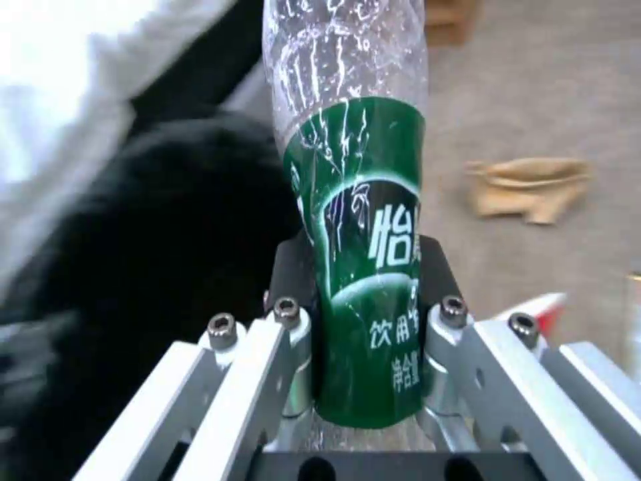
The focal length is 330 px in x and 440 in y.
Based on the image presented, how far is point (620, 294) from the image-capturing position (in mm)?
477

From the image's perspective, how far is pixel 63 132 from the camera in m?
0.49

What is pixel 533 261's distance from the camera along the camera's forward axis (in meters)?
0.55

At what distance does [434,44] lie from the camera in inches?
39.13

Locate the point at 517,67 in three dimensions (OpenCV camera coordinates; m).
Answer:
(0.502, -0.331, 0.820)

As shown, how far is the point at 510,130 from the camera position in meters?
0.72

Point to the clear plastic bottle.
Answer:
(354, 201)

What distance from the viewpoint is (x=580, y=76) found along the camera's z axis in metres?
0.73

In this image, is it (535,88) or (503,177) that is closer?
(503,177)

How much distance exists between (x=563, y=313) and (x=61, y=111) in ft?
2.58

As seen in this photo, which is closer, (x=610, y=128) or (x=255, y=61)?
(x=610, y=128)

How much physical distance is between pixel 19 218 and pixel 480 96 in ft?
3.07

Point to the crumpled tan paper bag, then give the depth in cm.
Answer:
(527, 187), 58.3 cm

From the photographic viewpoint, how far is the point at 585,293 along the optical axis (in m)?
0.49

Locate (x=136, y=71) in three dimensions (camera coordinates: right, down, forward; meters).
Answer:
(-0.329, -0.227, 0.577)

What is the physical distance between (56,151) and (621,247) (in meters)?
0.88

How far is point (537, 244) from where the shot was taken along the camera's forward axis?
1.832ft

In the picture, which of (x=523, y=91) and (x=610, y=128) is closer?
(x=610, y=128)

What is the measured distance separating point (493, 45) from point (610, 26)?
25.1 cm
